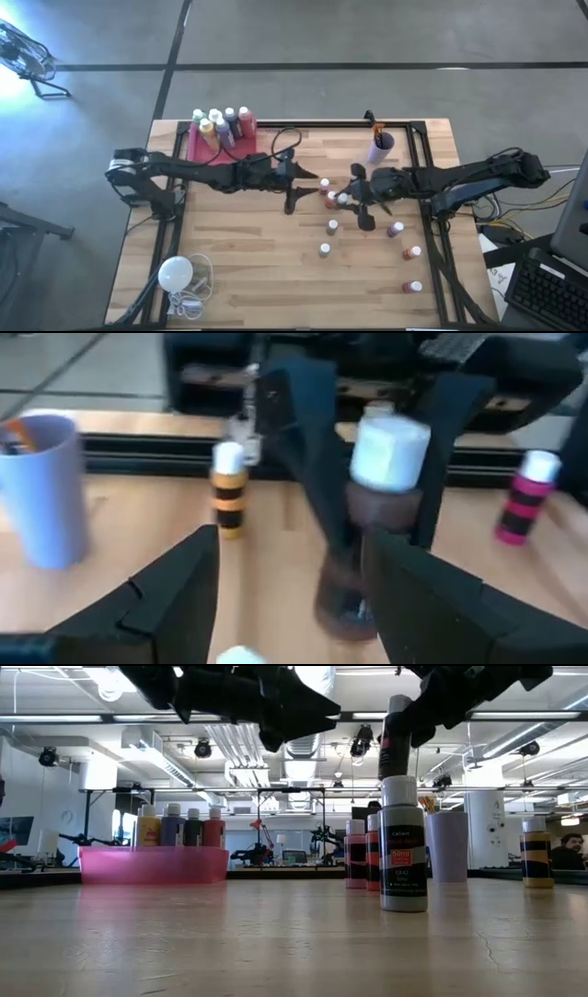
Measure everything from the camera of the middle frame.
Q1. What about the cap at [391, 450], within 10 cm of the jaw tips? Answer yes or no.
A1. yes

